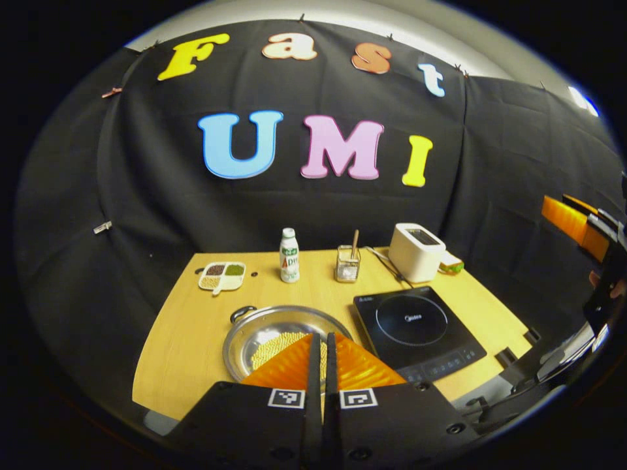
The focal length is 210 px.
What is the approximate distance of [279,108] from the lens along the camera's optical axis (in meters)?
0.684

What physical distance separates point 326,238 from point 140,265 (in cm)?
94.8

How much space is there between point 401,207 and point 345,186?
0.328m

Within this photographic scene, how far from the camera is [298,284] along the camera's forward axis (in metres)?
0.689

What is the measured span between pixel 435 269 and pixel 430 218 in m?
0.523

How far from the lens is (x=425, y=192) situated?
97.6 centimetres

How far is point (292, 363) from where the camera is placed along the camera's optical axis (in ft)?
0.324

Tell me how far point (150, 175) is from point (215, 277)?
56.5 cm

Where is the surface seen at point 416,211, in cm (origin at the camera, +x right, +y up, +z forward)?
(54.6, 14.7, 101.3)

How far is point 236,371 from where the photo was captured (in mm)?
308

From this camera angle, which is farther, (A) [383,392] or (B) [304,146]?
(B) [304,146]

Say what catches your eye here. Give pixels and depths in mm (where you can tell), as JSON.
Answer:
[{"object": "divided dish", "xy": [221, 276], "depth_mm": 673}, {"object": "induction cooktop", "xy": [416, 329], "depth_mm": 414}, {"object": "glass jar", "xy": [349, 264]}, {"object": "desk", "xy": [177, 353], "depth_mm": 361}, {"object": "dark handle", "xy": [241, 313]}, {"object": "small bottle", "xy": [289, 256], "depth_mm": 649}]

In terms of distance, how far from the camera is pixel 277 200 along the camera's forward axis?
0.854 metres

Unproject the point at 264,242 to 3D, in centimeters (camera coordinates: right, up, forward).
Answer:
(-22.2, -3.8, 92.0)

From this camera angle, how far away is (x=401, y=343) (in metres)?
0.382

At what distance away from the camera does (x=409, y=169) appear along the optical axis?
0.896m

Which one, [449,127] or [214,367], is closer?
[214,367]

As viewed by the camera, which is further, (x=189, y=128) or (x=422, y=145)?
(x=422, y=145)
